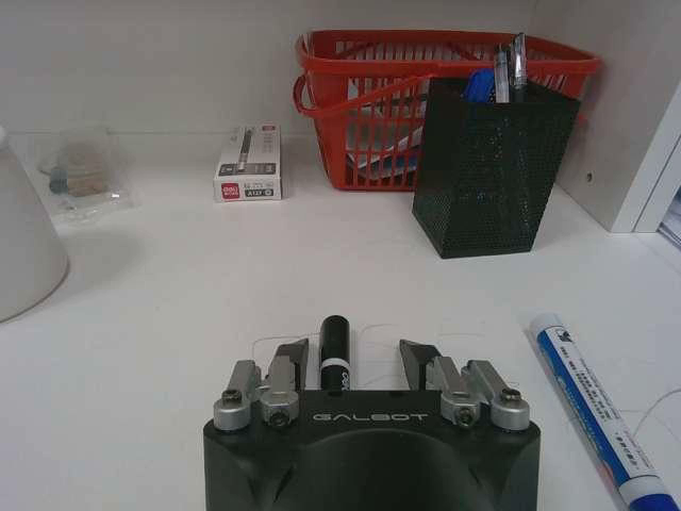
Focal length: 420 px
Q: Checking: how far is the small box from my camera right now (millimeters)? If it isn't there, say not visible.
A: 377 mm.
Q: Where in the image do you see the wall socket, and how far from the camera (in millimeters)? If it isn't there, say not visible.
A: not visible
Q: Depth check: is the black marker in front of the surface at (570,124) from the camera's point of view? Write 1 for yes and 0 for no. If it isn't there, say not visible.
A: 1
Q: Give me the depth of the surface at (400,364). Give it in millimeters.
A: 222 mm.
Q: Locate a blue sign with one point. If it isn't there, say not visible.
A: not visible
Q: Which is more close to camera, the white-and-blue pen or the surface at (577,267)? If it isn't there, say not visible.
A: The white-and-blue pen.
